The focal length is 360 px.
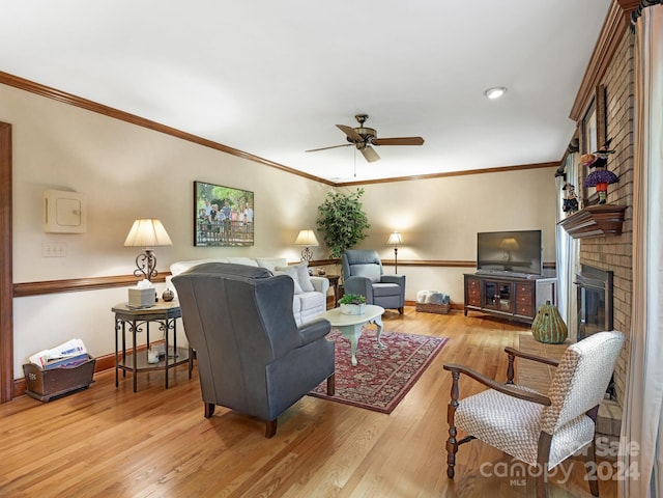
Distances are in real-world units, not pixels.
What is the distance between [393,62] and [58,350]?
134 inches

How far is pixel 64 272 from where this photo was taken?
10.3 feet

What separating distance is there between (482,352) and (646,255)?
2.70 metres

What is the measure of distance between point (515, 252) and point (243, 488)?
4938 mm

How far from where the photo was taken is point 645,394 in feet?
4.93

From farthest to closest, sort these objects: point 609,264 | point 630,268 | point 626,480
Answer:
point 609,264 > point 630,268 > point 626,480

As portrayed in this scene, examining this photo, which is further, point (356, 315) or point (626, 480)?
point (356, 315)

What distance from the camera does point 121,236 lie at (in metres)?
3.58

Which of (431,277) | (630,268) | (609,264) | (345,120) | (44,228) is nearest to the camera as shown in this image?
(630,268)

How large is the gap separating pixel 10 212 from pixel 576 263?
205 inches

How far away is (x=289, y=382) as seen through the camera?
2.34m

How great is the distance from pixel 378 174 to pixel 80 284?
4.83m

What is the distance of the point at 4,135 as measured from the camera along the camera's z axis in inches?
109

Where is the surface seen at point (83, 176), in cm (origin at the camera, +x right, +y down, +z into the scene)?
(-223, -65, 327)

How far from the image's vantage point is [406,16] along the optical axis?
6.80 ft

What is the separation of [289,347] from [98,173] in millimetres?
2562

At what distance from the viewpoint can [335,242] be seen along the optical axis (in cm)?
689

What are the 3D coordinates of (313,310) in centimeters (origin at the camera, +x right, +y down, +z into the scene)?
(-25, 84, 494)

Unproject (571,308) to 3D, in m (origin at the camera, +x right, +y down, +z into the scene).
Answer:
(2.76, 0.69, 4.19)

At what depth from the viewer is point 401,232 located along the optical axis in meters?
6.91

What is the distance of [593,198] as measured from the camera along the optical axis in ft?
9.01

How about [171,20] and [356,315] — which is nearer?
[171,20]
